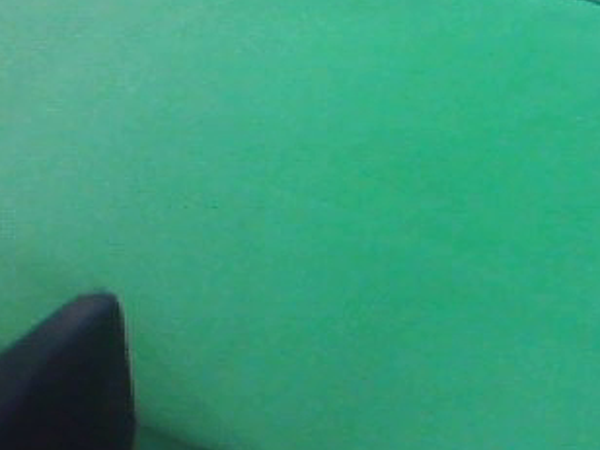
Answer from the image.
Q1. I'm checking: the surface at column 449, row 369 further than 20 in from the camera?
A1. no

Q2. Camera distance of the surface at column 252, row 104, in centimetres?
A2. 40.8 cm

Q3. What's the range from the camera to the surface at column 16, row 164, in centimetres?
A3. 40.5 cm

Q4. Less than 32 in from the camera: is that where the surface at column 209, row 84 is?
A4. yes

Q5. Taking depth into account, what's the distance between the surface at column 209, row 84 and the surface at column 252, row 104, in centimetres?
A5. 2.1 cm

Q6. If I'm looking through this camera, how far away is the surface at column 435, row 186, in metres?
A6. 0.385 m

